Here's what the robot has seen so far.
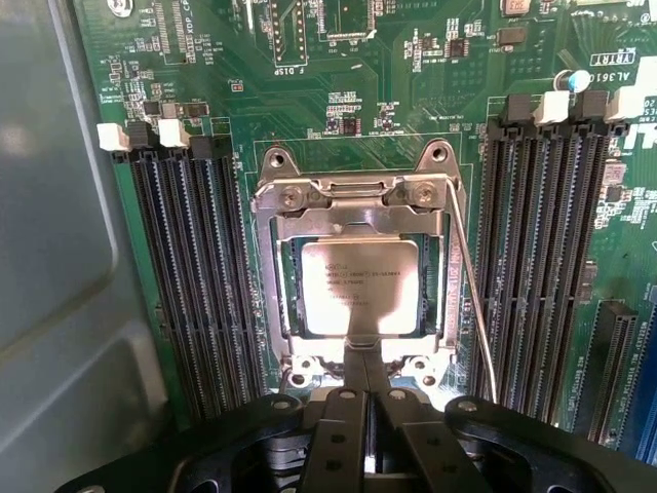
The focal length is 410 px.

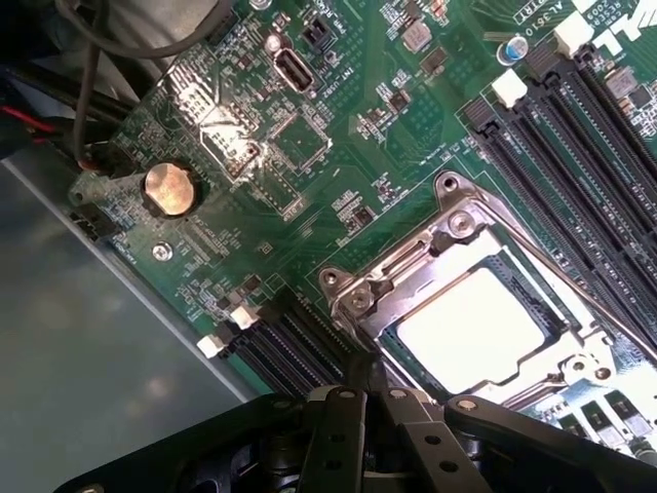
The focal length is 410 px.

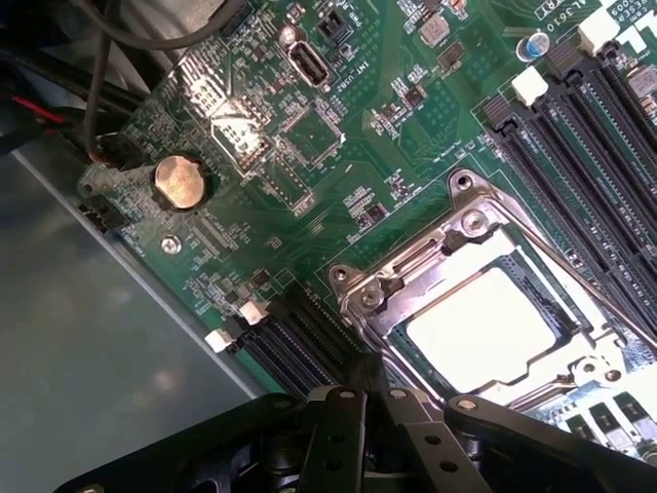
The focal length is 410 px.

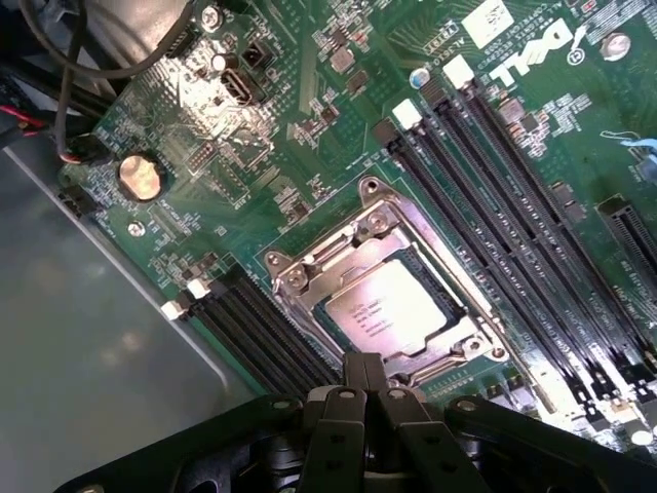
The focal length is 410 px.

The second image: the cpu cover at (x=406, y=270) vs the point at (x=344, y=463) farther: the cpu cover at (x=406, y=270)
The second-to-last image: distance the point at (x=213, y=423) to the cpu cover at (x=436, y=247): 9.0 cm
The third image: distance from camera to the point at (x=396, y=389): 11.6 cm
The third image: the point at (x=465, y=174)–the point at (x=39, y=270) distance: 16.3 cm
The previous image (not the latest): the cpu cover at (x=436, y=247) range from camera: 14.0 cm
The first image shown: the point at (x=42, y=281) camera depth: 12.0 cm
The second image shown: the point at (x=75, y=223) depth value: 15.6 cm
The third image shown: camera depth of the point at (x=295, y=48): 12.0 cm
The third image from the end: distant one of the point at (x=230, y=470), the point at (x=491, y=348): the point at (x=491, y=348)
